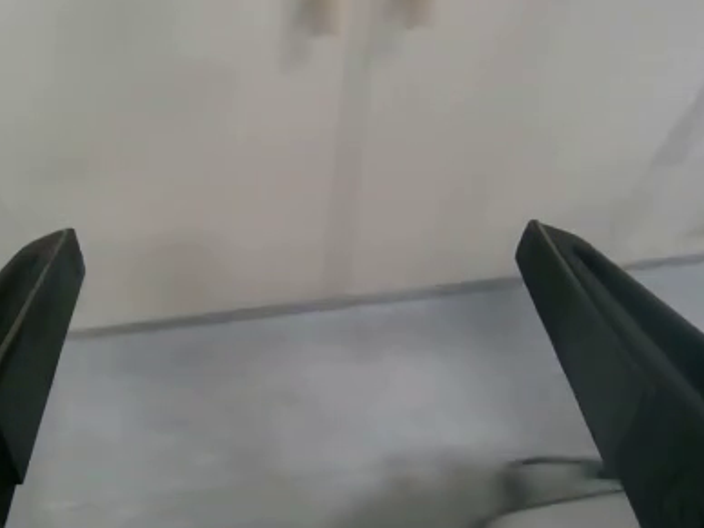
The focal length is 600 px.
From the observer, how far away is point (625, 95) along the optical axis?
2.183 feet

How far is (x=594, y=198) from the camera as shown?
803 millimetres

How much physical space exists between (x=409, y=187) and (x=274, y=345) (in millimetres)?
354

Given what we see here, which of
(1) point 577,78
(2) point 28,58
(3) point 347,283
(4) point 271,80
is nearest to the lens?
(2) point 28,58

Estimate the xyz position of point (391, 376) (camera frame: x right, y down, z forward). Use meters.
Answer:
(0.054, 0.169, 0.915)

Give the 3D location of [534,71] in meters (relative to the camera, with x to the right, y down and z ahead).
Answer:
(0.171, -0.185, 0.610)

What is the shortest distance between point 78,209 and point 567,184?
1.871ft

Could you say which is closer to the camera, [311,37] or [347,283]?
[311,37]

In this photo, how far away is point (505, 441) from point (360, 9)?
24.43 inches

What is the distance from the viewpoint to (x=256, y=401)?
2.842 ft

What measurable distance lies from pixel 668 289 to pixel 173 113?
0.866 metres

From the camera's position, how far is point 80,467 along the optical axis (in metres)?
0.771

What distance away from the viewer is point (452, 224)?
0.782 metres

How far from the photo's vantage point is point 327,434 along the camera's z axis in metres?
0.851

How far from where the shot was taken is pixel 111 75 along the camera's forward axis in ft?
1.632

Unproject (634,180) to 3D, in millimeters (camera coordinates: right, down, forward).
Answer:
(337, -101, 789)

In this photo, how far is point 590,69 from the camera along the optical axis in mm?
626

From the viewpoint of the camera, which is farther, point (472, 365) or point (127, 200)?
point (472, 365)

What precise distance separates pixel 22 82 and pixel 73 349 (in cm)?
50.9

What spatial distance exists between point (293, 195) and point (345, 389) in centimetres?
34.9

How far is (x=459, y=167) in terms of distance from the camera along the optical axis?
69.9 centimetres

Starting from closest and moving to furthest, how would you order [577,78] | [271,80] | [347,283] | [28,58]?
[28,58] < [271,80] < [577,78] < [347,283]

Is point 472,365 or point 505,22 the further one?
point 472,365
